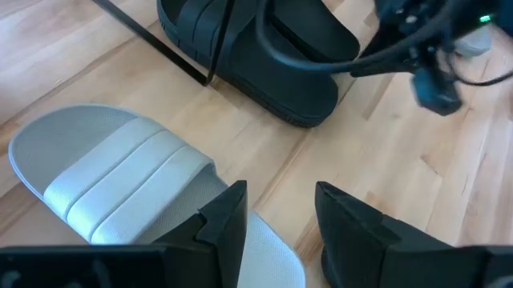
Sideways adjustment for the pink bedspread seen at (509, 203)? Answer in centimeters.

The camera can't see the pink bedspread from here.

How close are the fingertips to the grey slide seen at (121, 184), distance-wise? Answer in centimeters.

I'd put it at 12.8 cm.

